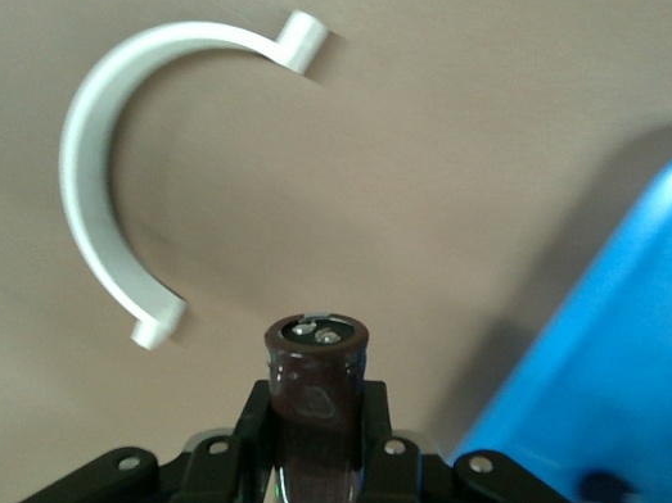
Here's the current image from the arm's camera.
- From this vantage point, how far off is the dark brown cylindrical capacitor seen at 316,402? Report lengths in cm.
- Approximately 13.6 centimeters
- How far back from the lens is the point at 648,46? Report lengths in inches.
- Approximately 8.2 inches
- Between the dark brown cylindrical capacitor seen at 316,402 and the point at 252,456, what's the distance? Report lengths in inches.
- Approximately 0.8 inches
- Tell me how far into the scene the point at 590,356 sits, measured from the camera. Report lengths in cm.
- Approximately 24.6 centimeters
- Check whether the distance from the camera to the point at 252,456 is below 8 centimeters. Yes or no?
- No
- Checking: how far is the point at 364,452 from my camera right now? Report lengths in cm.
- Approximately 13.4 centimeters
